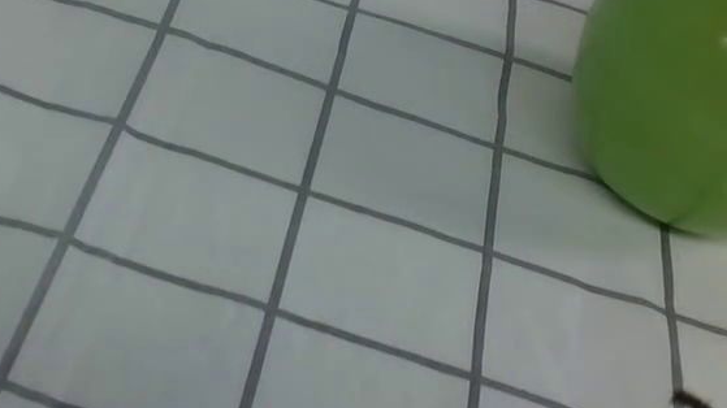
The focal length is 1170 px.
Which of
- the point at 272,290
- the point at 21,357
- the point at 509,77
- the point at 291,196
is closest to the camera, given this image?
the point at 21,357

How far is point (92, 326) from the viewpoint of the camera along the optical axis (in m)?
0.243

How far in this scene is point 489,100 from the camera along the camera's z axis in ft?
1.115

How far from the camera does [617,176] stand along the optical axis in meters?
0.315

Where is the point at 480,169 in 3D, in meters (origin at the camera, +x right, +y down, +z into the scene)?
(0.031, -0.009, 0.318)

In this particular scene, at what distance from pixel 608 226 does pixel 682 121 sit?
38 mm

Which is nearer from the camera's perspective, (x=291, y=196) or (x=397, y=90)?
(x=291, y=196)

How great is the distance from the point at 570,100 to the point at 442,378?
120 millimetres

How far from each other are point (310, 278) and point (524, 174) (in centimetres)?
7.9

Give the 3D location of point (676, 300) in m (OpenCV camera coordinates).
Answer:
(0.079, 0.025, 0.308)

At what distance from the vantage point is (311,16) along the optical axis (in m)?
0.339

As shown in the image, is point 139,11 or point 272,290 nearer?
point 272,290

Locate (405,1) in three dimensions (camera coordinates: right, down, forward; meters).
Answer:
(0.012, -0.061, 0.359)

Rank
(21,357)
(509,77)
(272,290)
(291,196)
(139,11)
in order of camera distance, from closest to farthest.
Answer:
(21,357) → (272,290) → (291,196) → (139,11) → (509,77)

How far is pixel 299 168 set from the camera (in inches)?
11.62

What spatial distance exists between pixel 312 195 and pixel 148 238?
46mm

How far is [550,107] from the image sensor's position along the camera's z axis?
34.6 cm

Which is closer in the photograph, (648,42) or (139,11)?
(648,42)

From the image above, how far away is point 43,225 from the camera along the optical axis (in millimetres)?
257

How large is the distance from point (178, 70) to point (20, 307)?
0.294ft

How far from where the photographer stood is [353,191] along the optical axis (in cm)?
29.6

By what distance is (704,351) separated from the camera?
299 mm

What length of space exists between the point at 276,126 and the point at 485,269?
0.212ft
